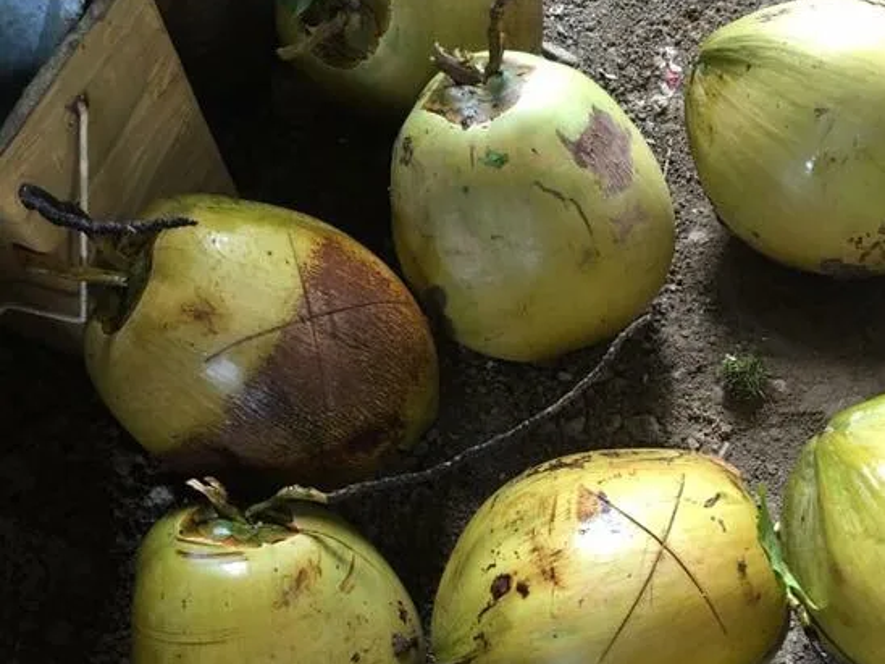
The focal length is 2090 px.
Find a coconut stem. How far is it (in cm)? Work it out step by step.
Location: (88, 222)
Edge pixels: (21, 202), (196, 225)
Span in pixels = sqrt((196 - 21)**2 + (225 - 202)**2) = 177 px
True span ~ 9.6 cm
Distance = focal length * true span / span in pixels = 2090 * 9.6 / 177 = 113.4 cm
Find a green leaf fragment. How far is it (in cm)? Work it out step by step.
Location: (777, 553)
Edge pixels: (759, 487), (808, 613)
Span in pixels = sqrt((808 - 759)**2 + (613 - 487)**2) = 135 px
True span ~ 7.5 cm
Distance = focal length * true span / span in pixels = 2090 * 7.5 / 135 = 116.1 cm
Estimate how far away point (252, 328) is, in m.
1.183
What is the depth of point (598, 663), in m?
1.134
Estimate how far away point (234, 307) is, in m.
1.182
